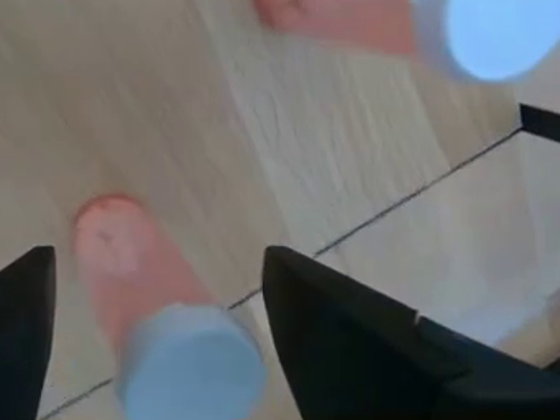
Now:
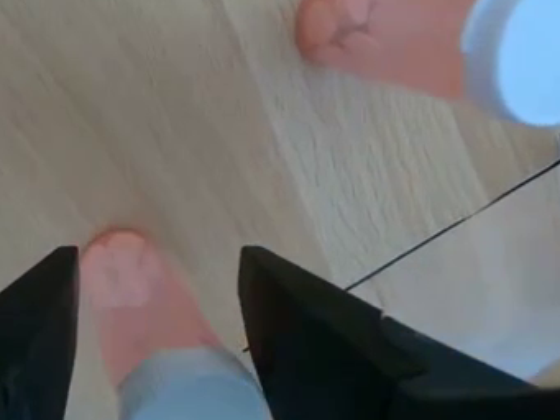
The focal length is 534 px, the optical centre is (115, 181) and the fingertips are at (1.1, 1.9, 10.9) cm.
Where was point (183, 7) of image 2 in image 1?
out of view
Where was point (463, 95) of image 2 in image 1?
[414, 50]
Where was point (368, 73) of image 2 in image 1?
[325, 33]
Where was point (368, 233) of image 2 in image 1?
[331, 202]
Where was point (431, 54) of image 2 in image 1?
[383, 9]
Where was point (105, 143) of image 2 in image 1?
[64, 110]
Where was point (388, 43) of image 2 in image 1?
[343, 1]
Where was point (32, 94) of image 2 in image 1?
out of view
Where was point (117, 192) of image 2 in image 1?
[78, 163]
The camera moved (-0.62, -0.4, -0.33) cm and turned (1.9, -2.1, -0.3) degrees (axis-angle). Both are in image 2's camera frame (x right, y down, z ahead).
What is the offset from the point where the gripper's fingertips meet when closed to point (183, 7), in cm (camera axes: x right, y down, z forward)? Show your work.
Same point in image 1: out of view, so can't triangulate
Depth: about 12.7 cm
Right of the camera = (x - centre x) * depth / focal length = (183 - 115) * 12.7 / 534 = 1.6 cm
Down from the camera = (y - centre y) * depth / focal length = (7 - 181) * 12.7 / 534 = -4.1 cm
From the fingertips = (right, down, depth) - fingertips = (1.6, -4.1, 12.7) - (1.1, 1.9, 10.9) = (0.5, -6.0, 1.8) cm
Between the fingers? no
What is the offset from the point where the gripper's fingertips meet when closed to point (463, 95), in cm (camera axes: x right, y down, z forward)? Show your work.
Same point in image 1: (414, 50)
Lens distortion: small
Corrected for the turn = (414, 50) rotated by (-1.9, 2.1, 0.3) degrees = (439, 68)
Disparity in y = 68 - 95 = -27 px
Pixels from centre = 68 - 181 = -113 px
Depth = (focal length * move down - pixels from centre * move ahead) / disparity = (534 * (-0.4) - (-113) * (-0.33)) / (-27) = (-213.6 - 37.29) / (-27) = -250.89 / (-27) = 9.3 cm
Right of the camera = (x - centre x) * depth / focal length = (463 - 115) * 9.3 / 534 = 6.1 cm
Down from the camera = (y - centre y) * depth / focal length = (95 - 181) * 9.3 / 534 = -1.5 cm
From the fingertips = (right, down, depth) - fingertips = (6.1, -1.5, 9.3) - (1.1, 1.9, 10.9) = (5.0, -3.4, -1.6) cm
Between the fingers? no
